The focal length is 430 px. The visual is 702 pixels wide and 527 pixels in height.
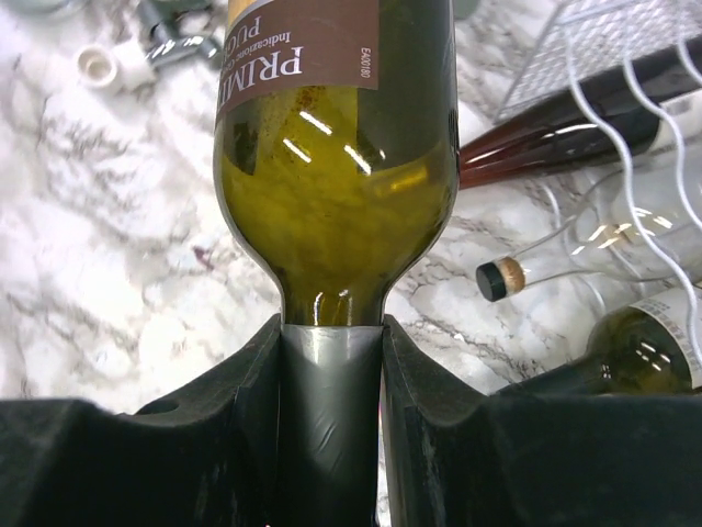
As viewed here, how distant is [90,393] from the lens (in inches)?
14.12

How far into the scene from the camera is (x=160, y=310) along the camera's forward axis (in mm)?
370

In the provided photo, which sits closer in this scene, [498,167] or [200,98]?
[498,167]

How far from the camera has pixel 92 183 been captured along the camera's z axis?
0.389 m

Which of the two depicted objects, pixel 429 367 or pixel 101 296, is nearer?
pixel 429 367

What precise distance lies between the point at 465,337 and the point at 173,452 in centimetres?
33.9

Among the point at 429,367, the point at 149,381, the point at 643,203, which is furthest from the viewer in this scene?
the point at 149,381

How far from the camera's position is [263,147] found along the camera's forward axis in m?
0.104

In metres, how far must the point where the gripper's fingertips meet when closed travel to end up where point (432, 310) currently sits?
0.232

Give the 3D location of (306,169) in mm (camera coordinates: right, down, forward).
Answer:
(-11, -23, 102)

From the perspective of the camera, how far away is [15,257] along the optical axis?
1.241ft

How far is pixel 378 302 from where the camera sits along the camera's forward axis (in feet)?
0.392

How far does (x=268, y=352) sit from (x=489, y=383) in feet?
0.975

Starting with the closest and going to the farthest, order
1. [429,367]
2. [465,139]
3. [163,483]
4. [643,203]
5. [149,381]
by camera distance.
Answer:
[163,483]
[429,367]
[643,203]
[149,381]
[465,139]

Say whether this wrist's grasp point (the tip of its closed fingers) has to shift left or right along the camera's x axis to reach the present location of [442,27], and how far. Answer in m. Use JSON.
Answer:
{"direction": "right", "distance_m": 0.031}

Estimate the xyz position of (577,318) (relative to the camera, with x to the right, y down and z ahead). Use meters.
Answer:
(0.192, 0.045, 0.367)

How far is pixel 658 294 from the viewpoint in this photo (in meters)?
0.317

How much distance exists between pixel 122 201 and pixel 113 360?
5.55 inches

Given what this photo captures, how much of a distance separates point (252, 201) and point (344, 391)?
0.053 metres

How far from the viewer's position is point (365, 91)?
10.2 cm

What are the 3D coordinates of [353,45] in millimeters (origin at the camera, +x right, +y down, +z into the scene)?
(0, -53, 102)

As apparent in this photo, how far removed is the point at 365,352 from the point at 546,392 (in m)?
0.243

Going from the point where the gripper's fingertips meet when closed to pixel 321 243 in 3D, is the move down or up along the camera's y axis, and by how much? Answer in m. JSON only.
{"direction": "up", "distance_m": 0.025}

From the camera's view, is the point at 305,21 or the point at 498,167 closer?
the point at 305,21

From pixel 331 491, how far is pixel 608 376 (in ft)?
0.895

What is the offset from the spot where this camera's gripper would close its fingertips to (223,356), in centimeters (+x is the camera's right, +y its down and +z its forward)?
(-10.5, 5.6, 21.4)

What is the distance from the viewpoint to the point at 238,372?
0.093 metres
